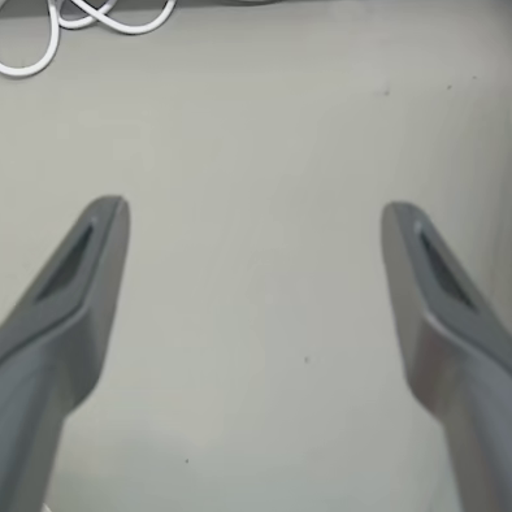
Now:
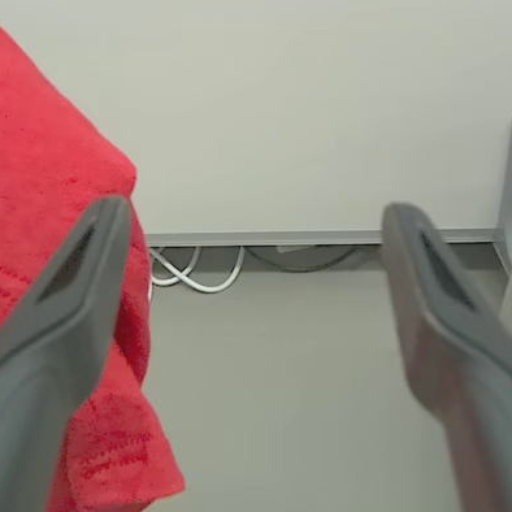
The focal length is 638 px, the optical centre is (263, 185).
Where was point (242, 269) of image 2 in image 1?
[179, 2]
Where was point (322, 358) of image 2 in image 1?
[282, 107]
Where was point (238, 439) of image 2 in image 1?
[168, 210]
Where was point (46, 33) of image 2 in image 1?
out of view
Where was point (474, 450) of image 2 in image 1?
on the gripper
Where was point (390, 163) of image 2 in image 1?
out of view
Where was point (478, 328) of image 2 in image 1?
on the gripper
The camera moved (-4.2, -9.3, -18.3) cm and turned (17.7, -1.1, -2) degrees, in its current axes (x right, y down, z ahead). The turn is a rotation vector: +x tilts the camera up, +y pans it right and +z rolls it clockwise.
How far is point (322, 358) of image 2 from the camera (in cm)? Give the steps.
Match in image 1: (282, 107)
Lens distortion: small
With the camera's turn undone = (282, 107) rotated by (-17.7, 1.1, 2) degrees = (294, 307)
Parallax in y = 307 - 358 = -51 px
Pixels from centre = 307 - 185 = 122 px
Depth = (focal length * move down - pixels from centre * move ahead) / parallax = (638 * (-9.3) - 122 * (-18.3)) / (-51) = (-5933.4 - (-2232.6)) / (-51) = -3700.8 / (-51) = 72.6 cm
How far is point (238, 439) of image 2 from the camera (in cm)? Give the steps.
Match in image 1: (168, 210)
Lens distortion: small
With the camera's turn undone = (168, 210) rotated by (-17.7, 1.1, 2) degrees = (171, 413)
Parallax in x = 171 - 238 = -67 px
Pixels from centre = 171 - 263 = -92 px
Depth = (focal length * move right - pixels from centre * move ahead) / parallax = (638 * (-4.2) - (-92) * (-18.3)) / (-67) = (-2679.6 - 1683.6) / (-67) = -4363.2 / (-67) = 65.1 cm
